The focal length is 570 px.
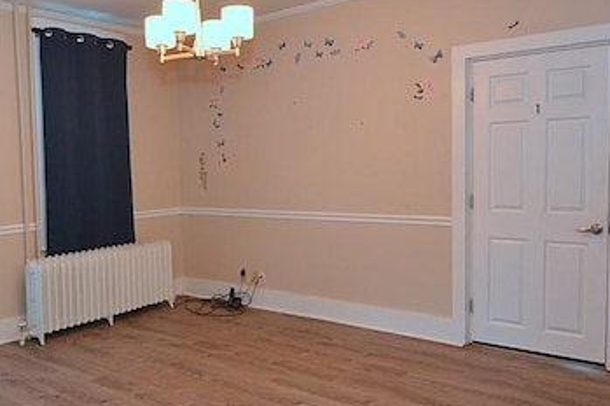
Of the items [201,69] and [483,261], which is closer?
[483,261]

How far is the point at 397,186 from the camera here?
15.0 ft

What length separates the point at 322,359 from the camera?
4039 mm

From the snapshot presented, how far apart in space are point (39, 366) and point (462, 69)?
365 cm

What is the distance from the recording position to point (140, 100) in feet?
17.8

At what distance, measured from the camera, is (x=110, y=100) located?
5.04m

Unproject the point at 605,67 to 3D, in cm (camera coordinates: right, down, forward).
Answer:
(184, -84, 378)

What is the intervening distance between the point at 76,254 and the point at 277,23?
106 inches

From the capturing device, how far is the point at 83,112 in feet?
15.8

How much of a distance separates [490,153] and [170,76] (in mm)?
3203

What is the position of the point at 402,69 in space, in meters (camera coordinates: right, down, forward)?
(0.73, -1.02, 4.46)

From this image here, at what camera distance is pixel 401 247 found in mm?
4586

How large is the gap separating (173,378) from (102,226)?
1.89 metres

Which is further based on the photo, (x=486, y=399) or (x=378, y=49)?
(x=378, y=49)

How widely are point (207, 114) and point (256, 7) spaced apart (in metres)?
1.21

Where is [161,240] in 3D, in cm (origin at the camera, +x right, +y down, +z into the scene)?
(-140, 36, 543)

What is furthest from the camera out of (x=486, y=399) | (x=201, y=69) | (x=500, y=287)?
(x=201, y=69)

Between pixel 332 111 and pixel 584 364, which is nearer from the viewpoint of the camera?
pixel 584 364

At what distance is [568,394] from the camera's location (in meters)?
3.51

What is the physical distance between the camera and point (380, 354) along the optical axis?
4.15m

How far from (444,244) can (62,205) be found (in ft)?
10.2

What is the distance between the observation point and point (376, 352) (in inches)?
165

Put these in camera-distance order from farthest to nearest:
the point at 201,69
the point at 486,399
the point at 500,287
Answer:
the point at 201,69
the point at 500,287
the point at 486,399
